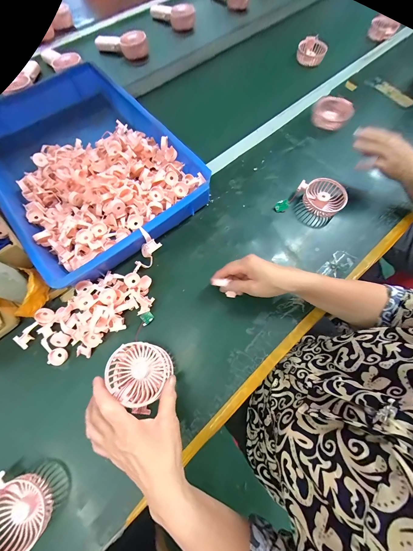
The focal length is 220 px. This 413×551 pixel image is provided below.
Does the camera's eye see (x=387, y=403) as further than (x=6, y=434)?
No

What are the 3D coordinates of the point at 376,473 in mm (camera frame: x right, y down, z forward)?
(141, 164, 181)

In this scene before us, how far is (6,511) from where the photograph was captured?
0.321m

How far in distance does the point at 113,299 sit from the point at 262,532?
396mm

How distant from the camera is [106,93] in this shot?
0.594 metres

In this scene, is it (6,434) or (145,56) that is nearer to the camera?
(6,434)

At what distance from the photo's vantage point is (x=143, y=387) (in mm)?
340

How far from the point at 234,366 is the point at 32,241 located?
441 millimetres

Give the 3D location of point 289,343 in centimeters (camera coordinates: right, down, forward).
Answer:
(15.7, 12.8, 41.4)

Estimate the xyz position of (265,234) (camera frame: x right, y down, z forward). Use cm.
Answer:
(13.2, -9.1, 48.7)

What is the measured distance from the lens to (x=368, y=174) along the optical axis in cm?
46.6

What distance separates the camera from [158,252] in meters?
0.464

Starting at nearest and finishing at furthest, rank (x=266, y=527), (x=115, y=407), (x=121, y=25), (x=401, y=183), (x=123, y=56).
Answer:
1. (x=115, y=407)
2. (x=266, y=527)
3. (x=401, y=183)
4. (x=123, y=56)
5. (x=121, y=25)

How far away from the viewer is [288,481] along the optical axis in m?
0.253

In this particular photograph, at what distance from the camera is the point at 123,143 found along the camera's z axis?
0.500 meters

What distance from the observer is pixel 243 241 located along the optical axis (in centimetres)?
48.4

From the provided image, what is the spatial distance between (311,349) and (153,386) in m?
0.283

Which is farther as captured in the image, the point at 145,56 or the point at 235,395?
the point at 145,56

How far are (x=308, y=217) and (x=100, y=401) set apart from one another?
1.745ft

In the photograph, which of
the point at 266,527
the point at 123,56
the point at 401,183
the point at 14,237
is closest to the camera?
the point at 266,527

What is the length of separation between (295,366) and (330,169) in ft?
1.556

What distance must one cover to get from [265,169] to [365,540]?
1.983 feet

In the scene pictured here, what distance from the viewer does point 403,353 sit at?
249 mm
